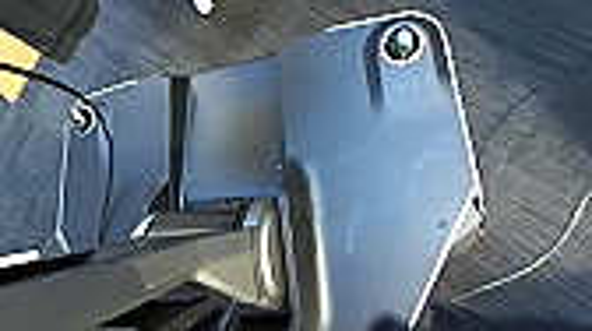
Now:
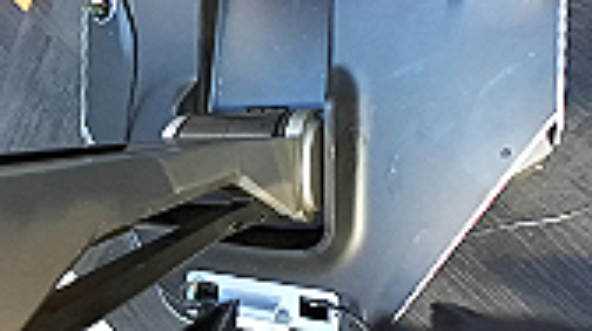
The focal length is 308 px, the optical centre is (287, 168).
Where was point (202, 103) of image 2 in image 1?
[173, 199]
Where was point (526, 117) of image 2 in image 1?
[453, 191]
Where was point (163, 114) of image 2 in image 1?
[136, 213]
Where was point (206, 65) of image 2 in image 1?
[176, 164]
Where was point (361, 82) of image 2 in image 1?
[310, 171]
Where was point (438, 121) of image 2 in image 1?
[381, 200]
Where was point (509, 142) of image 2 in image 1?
[443, 214]
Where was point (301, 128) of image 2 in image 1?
[258, 217]
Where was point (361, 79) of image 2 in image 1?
[310, 168]
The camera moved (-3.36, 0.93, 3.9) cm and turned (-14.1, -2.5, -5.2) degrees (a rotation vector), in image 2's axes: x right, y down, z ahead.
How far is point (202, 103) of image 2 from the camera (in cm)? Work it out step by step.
Match in image 1: (173, 199)
Lens distortion: small
Corrected for the turn = (173, 199) rotated by (14.1, 2.5, 5.2) degrees = (188, 113)
Shift in x = 188 - 202 = -14 px
Pixels from centre = 188 - 287 = -99 px
Depth = (focal length * move right - pixels from centre * move ahead) / shift = (308 * (-3.36) - (-99) * 3.9) / (-14) = (-1034.88 - (-386.1)) / (-14) = -648.78 / (-14) = 46.3 cm
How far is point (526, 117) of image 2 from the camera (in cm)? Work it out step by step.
Match in image 1: (453, 191)
Lens distortion: small
Corrected for the turn = (453, 191) rotated by (14.1, 2.5, 5.2) degrees = (472, 131)
Shift in x = 472 - 526 = -54 px
Pixels from centre = 472 - 287 = 185 px
Depth = (focal length * move right - pixels from centre * move ahead) / shift = (308 * (-3.36) - 185 * 3.9) / (-54) = (-1034.88 - 721.5) / (-54) = -1756.38 / (-54) = 32.5 cm
